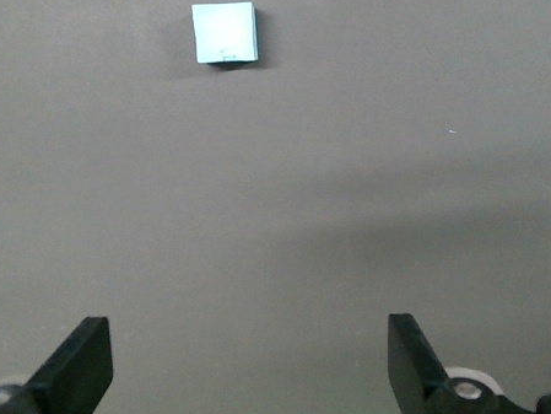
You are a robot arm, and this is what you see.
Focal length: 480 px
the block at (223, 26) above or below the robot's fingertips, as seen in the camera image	above
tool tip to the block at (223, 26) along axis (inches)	13.3
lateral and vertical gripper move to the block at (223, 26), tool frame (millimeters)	left 49 and up 176
